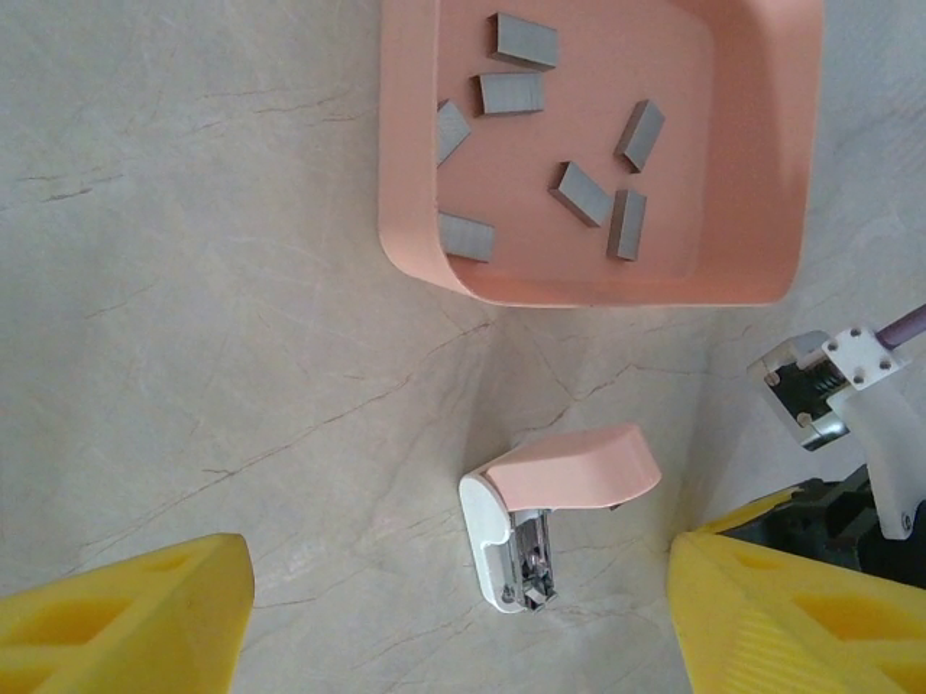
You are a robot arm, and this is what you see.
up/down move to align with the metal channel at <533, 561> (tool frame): 86 mm down.
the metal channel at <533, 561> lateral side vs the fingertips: Right.
